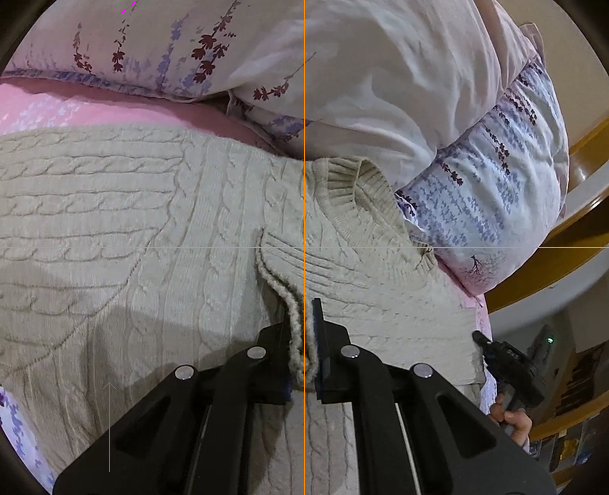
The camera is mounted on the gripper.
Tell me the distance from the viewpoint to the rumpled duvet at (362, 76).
11.1 cm
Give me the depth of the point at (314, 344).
8.5 cm
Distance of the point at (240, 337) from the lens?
9.7 cm
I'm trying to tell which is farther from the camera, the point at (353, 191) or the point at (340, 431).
The point at (353, 191)
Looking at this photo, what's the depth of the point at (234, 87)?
12.0 cm
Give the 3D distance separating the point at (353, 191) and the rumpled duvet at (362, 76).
8.9 cm
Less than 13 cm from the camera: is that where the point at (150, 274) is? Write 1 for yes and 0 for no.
1
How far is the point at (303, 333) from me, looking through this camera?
9.3 cm
